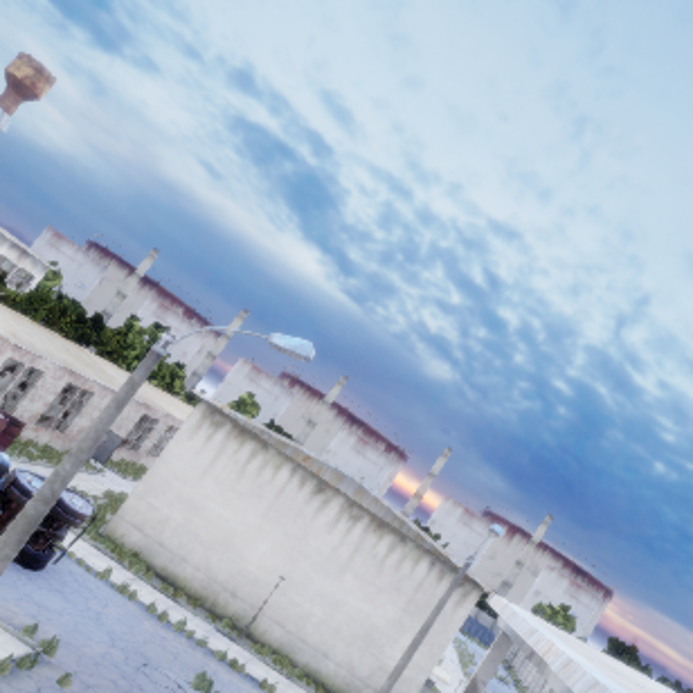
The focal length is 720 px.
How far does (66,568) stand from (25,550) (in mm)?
2852

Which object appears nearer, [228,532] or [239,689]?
[239,689]

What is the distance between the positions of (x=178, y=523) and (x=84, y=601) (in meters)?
8.73

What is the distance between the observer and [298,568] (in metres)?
33.8

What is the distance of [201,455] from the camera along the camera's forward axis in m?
35.6

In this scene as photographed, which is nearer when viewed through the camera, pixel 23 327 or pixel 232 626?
pixel 232 626

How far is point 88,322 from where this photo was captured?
3236 inches

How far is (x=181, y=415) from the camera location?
221 ft

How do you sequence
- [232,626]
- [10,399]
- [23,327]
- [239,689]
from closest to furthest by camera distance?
[239,689]
[232,626]
[23,327]
[10,399]

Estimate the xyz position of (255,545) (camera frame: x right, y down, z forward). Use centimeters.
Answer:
(-406, 962, 3430)

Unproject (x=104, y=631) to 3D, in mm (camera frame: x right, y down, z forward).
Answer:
(-7839, 9673, 24750)

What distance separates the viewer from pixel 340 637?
32809 millimetres

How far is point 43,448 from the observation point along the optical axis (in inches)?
1802

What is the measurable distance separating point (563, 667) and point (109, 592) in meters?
23.8

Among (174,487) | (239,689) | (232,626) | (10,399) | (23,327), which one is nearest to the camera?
(239,689)

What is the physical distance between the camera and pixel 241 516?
34.7 m

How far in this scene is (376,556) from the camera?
110 ft

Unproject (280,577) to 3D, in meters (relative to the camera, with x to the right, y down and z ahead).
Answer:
(-2.84, 10.75, 32.91)

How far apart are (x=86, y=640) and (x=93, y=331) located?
6199 cm

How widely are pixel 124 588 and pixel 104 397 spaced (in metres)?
23.3

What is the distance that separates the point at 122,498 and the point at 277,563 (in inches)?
584

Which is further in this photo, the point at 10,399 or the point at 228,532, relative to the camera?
the point at 10,399

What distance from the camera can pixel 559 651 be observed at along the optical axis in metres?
9.40
